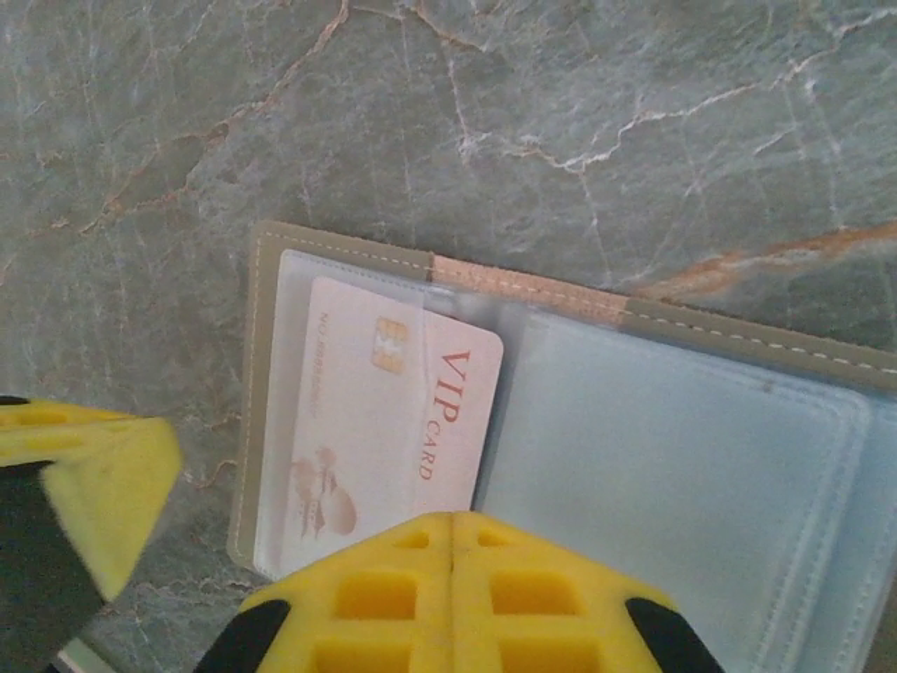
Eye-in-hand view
**Is the gripper's aim off the pale credit card near column 400, row 377 by no more than 3 centimeters?**
yes

**how much further does the gripper need to advance to be level with the pale credit card near column 400, row 377
I need it in centimeters. Digits only.**
4

